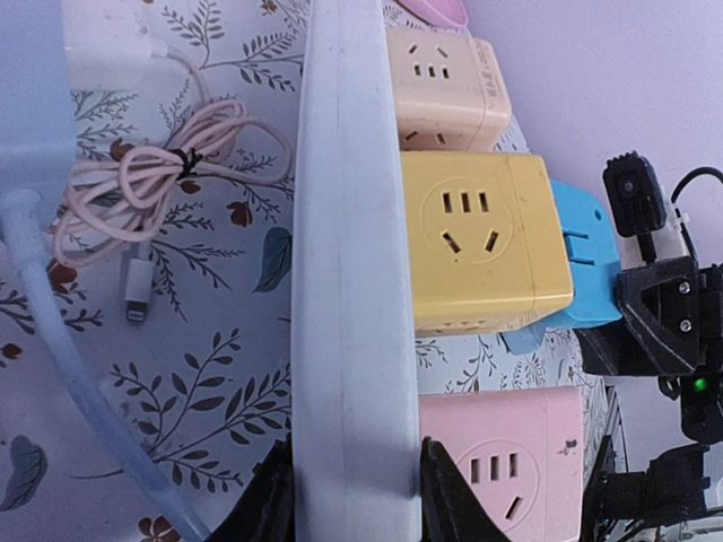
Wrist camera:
With two side-by-side cameras at this spot, which would have the smaller pixel offset between views: the socket at pixel <453, 106> or the long white strip at pixel <353, 328>? The socket
Suppose someone insists the long white strip at pixel <353, 328> is not farther from the camera than the socket at pixel <453, 106>. Are they wrong or right? Right
If you convert top-origin pixel y to y-up coordinates using y' = height - y, which has the smaller y', the socket at pixel <453, 106> or the long white strip at pixel <353, 328>? The long white strip
